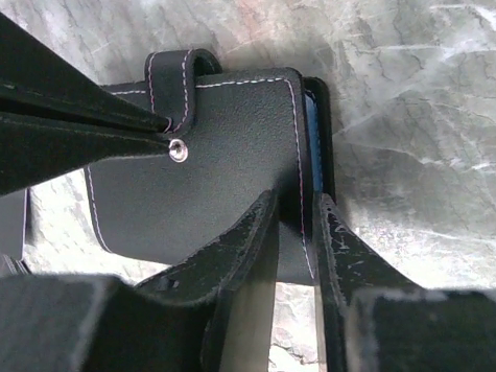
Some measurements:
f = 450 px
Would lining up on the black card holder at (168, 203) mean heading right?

no

